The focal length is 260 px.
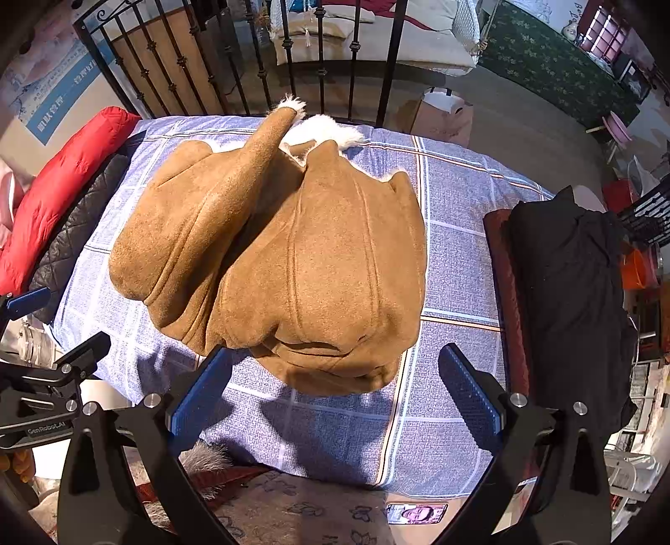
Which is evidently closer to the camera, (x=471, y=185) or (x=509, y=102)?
(x=471, y=185)

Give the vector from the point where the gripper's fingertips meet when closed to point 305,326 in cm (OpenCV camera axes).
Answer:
(-2.6, 0.8, 8.2)

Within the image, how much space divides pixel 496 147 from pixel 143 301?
1747mm

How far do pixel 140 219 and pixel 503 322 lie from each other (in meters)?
0.512

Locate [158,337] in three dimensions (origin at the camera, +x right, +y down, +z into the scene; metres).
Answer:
(-0.309, 0.113, 0.366)

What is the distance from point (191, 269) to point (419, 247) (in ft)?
0.781

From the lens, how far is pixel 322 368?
27.0cm

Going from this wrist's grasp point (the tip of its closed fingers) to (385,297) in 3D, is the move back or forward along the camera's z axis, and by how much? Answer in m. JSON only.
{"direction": "forward", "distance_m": 0.094}

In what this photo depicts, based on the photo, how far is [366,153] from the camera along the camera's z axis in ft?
1.530

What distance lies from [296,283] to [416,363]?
0.796 ft

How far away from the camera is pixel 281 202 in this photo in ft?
0.922

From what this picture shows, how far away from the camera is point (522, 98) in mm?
1391

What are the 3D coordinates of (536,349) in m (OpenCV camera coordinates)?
(0.313, 0.119, 0.298)

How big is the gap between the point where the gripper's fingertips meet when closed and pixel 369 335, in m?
0.105

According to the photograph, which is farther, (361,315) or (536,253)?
(536,253)

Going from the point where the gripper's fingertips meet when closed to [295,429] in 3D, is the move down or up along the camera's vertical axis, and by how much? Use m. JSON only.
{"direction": "down", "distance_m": 0.194}

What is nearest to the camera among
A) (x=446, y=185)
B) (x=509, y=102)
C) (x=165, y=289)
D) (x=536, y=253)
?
(x=165, y=289)

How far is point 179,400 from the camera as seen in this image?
0.228 ft

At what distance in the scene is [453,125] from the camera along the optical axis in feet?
2.915

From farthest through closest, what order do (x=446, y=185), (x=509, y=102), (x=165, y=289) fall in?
(x=509, y=102)
(x=446, y=185)
(x=165, y=289)

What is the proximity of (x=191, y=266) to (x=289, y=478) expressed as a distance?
0.337 metres

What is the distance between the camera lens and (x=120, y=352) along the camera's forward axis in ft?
1.147

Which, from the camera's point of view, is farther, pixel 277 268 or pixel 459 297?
pixel 459 297

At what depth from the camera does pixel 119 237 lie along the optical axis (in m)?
0.155

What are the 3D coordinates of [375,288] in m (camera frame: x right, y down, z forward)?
(0.035, 0.014, 0.224)

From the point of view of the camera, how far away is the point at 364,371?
0.830ft

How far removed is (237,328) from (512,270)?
408mm
